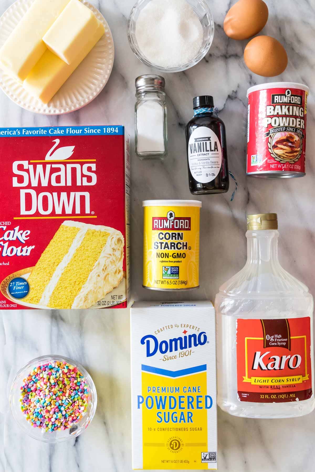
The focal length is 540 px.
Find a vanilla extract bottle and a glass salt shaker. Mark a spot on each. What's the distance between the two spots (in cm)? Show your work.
Vanilla extract bottle: pixel (206, 149), depth ≈ 60.0 cm
Glass salt shaker: pixel (150, 117), depth ≈ 61.7 cm
Offset in the image plane ≈ 7.4 cm
Depth offset = 61.7 - 60.0 = 1.7 cm
Distance = √(offset in the image plane² + depth offset²) = √(7.4² + 1.7²) = 7.6 cm
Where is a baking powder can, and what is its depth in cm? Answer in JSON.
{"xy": [276, 130], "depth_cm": 60.0}
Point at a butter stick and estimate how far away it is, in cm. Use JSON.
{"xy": [56, 70], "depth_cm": 61.5}
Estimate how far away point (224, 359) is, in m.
0.619
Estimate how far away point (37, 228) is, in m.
0.591
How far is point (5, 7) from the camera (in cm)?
65.7
